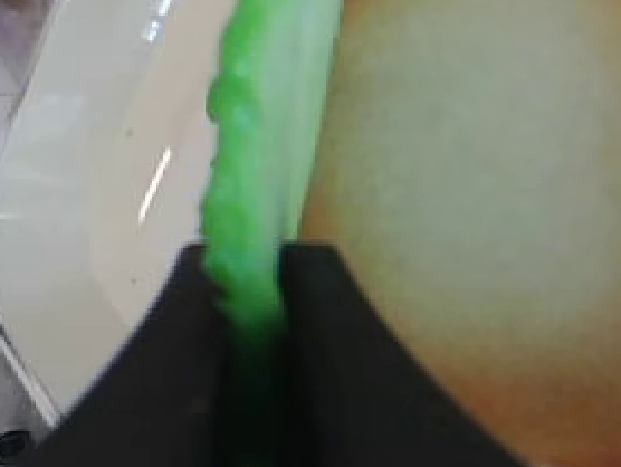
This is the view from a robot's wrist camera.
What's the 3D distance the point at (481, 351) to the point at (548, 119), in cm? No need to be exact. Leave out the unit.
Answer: 4
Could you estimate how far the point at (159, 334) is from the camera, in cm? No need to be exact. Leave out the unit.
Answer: 10
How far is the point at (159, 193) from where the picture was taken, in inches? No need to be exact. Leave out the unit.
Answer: 10
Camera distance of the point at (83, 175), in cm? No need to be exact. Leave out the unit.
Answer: 27
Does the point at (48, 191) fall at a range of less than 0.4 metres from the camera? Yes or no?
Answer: yes
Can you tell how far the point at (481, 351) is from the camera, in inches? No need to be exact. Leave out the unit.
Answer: 7
